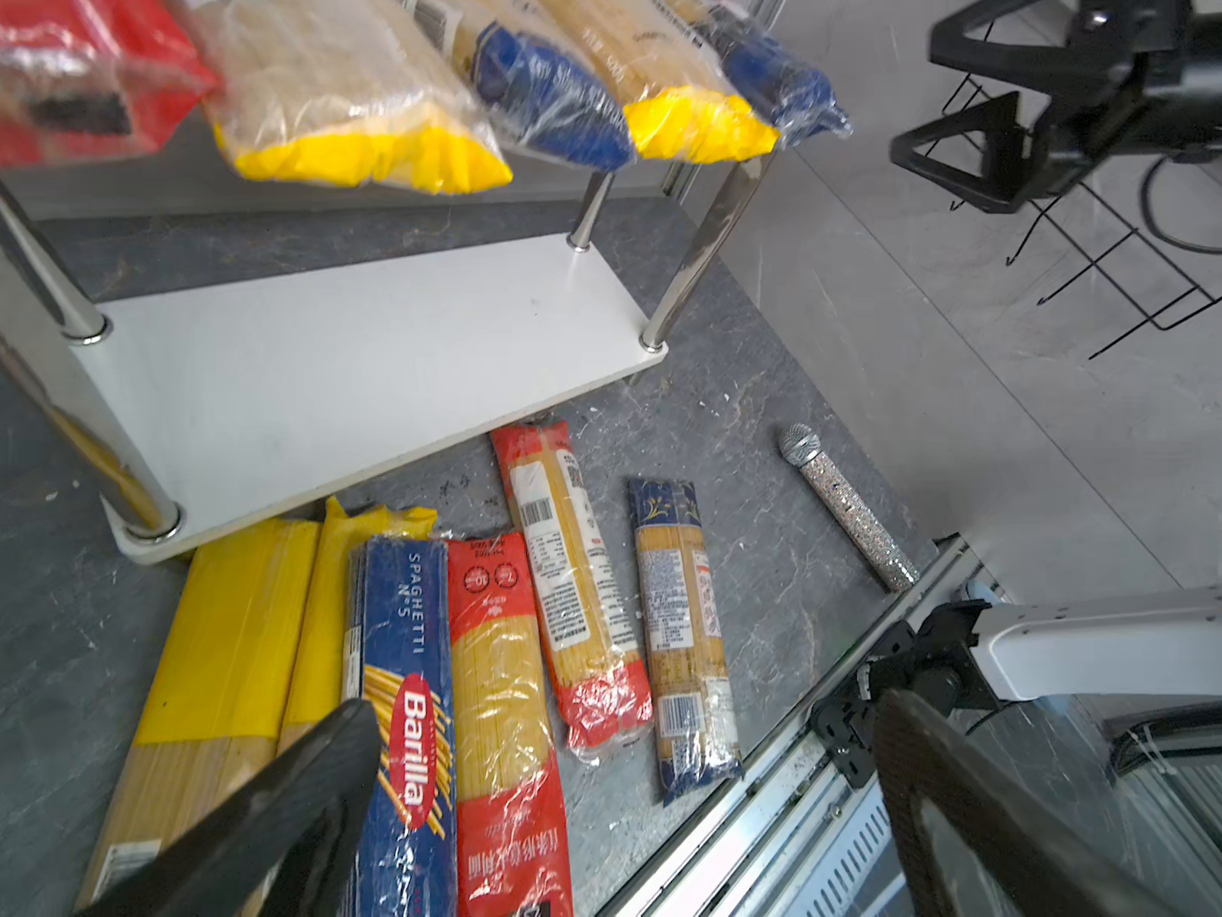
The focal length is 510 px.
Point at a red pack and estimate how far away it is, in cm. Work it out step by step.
Position in the image: (510, 794)
Endpoints: (455, 727), (549, 724)
Apparent span = √((549 − 455)² + (727 − 724)²) = 94 px
Actual span ≈ 6.9 cm
Distance = focal length × actual span / apparent span = 510 × 6.9 / 94 = 37.4 cm
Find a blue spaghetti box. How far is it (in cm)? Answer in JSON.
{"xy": [398, 641], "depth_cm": 35.4}
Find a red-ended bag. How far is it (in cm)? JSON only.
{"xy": [27, 81], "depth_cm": 10.8}
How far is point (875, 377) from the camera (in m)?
0.794
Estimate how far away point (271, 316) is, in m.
0.435
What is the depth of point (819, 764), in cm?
50.2
